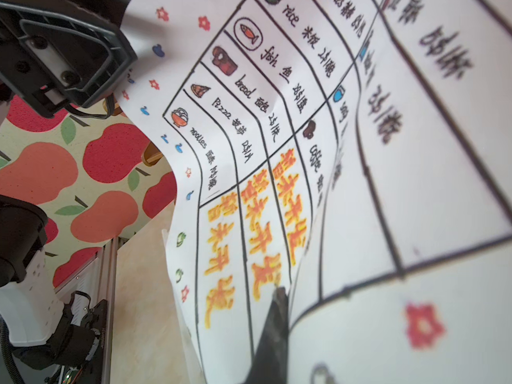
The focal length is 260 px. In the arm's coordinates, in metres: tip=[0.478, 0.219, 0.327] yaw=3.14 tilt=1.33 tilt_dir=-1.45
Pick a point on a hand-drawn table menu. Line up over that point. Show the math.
Hand-drawn table menu: at (297, 49)
Spot straight below the gripper: below the image
Error right in the image: about 0.024 m
Error up in the image: about 0.112 m
Image right, in the arm's axes = (cos(yaw), sin(yaw)) = (cos(3.14), sin(3.14)) = (-1.000, 0.002)
Image up, in the arm's axes = (-sin(yaw), cos(yaw)) = (-0.002, -1.000)
Move = error right * image right + error up * image up = 0.024 * (-1.000, 0.002) + 0.112 * (-0.002, -1.000) = (-0.024, -0.112) m
New position = tip + move = (0.478, 0.219) + (-0.024, -0.112) = (0.454, 0.107) m
Distance to move = sqrt((-0.024)^2 + (-0.112)^2) = 0.115 m
Lined up to begin with (within 0.02 m)? 0.115 >= 0.02, so no
